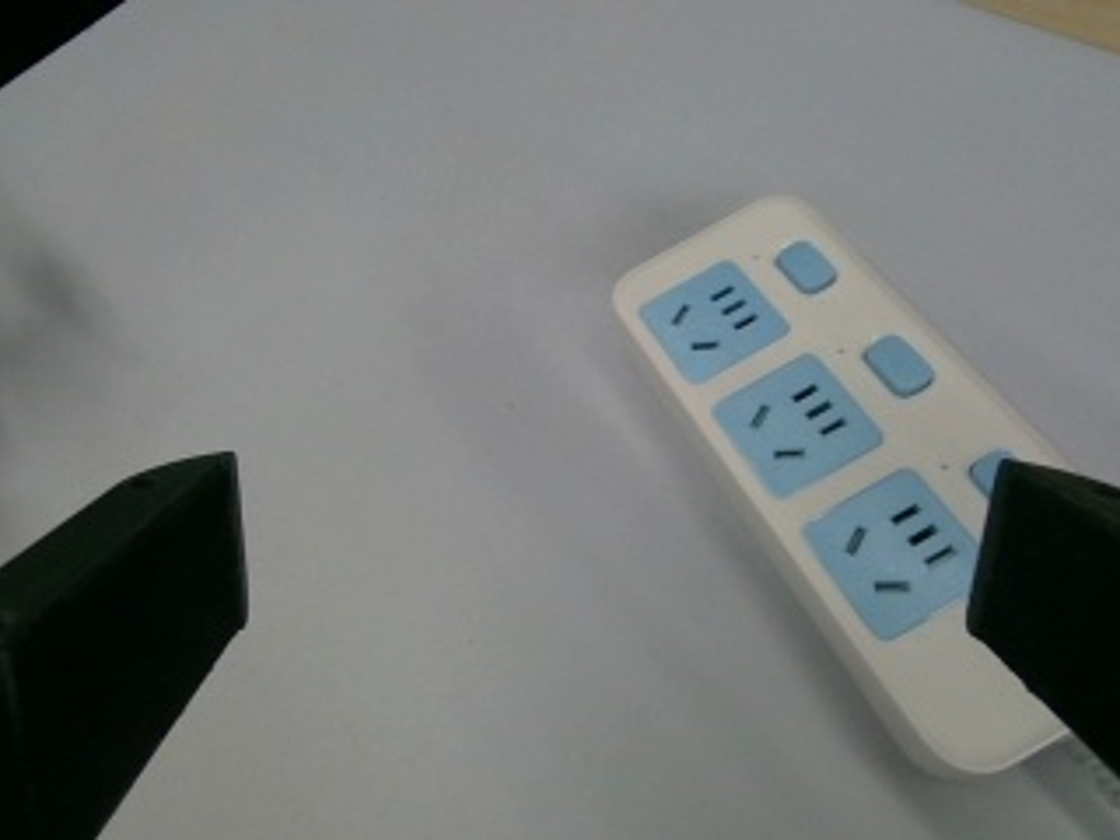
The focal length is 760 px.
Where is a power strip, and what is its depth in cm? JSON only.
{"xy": [855, 432], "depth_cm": 20.3}
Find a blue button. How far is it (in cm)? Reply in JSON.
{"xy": [908, 376], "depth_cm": 20.6}
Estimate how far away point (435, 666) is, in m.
0.233
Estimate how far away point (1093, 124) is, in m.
0.261
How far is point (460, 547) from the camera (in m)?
0.248
